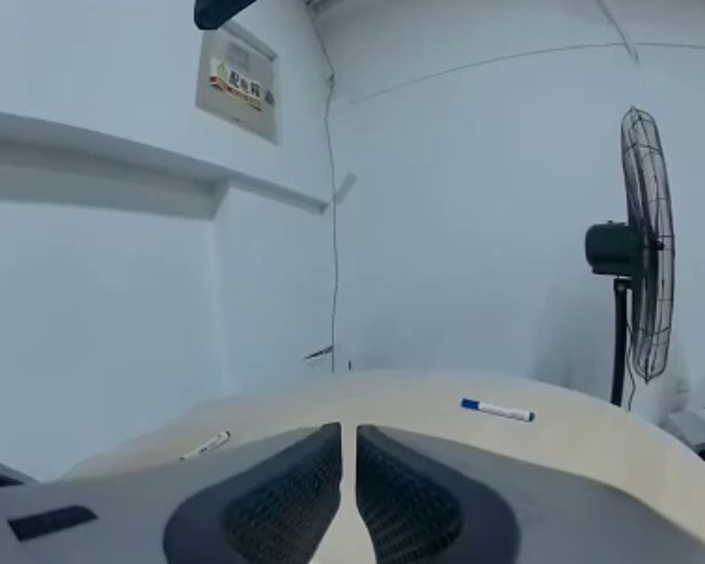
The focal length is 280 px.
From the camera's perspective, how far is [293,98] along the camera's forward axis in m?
1.345

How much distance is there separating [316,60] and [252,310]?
1653 millimetres

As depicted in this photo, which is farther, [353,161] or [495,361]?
[353,161]

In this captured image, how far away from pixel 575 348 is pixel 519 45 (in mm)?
1650

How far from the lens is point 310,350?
4.648 ft

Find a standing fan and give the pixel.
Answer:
[640, 254]

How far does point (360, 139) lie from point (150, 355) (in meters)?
1.547

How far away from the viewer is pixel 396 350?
158.7 centimetres

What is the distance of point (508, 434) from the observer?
0.417 meters

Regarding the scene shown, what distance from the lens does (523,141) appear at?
3.984ft

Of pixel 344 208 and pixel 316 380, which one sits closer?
pixel 316 380

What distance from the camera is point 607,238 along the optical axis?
2.247ft

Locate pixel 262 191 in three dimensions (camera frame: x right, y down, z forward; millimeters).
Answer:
(-399, -400, 1179)

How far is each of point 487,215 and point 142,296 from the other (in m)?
1.520

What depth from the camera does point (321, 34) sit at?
1652 millimetres

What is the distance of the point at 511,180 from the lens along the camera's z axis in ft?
4.134

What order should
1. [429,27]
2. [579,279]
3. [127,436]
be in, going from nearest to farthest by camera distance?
1. [127,436]
2. [579,279]
3. [429,27]

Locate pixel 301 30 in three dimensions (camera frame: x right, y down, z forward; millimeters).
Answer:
(-331, -1611, 1438)
